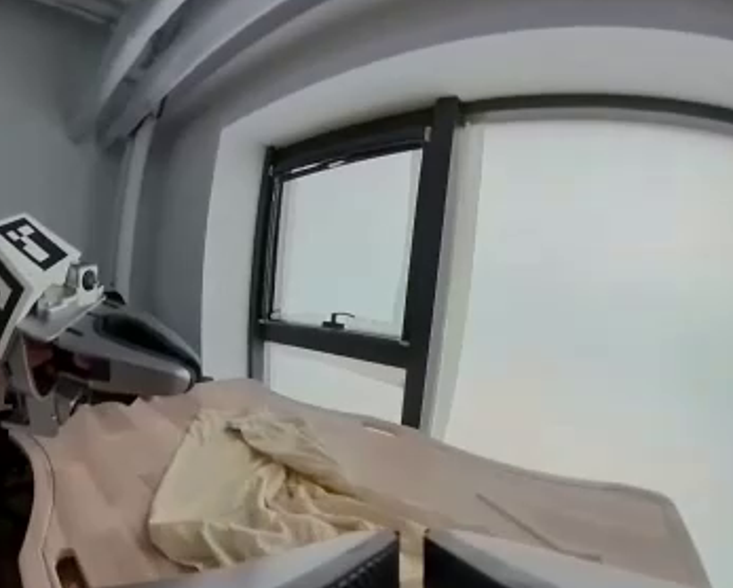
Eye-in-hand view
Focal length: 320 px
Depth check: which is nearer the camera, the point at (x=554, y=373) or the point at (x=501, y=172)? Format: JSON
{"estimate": "point at (x=554, y=373)"}
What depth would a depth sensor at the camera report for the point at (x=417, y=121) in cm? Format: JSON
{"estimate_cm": 113.1}
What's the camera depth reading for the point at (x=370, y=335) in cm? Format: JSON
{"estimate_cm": 116.3}
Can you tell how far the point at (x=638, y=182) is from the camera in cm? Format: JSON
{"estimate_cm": 76.0}
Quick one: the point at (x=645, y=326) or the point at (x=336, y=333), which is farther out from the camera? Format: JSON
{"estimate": "point at (x=336, y=333)"}
